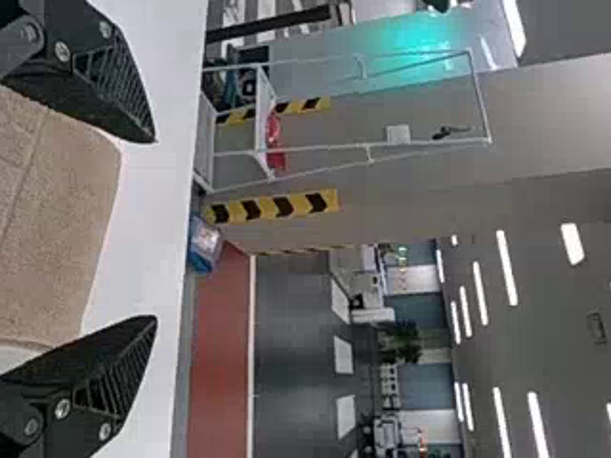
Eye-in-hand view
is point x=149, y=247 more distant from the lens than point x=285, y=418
nope

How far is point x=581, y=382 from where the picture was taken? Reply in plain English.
Point x=581, y=382 appears at a camera distance of 3.94 m.

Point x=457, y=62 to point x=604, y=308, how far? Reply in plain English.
The segment joining point x=457, y=62 and point x=604, y=308 has a length of 2.45 m.

